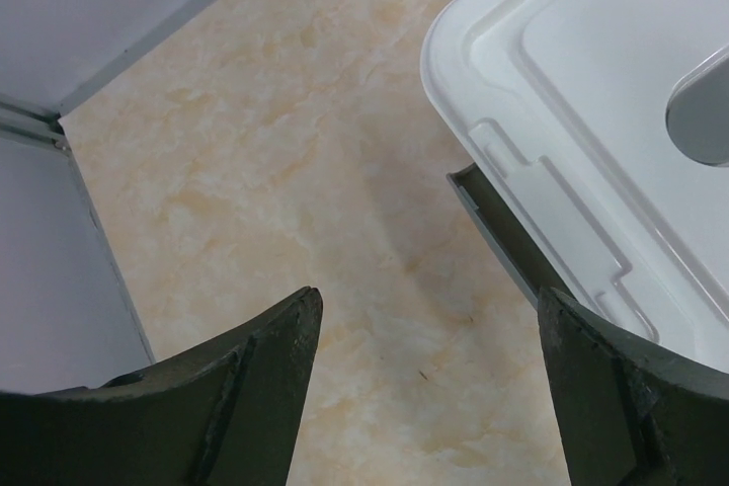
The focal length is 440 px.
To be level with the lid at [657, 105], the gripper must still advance 61 mm.
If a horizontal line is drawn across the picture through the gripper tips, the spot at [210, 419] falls below it.
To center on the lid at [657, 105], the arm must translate right.
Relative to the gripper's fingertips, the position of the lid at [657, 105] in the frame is higher.
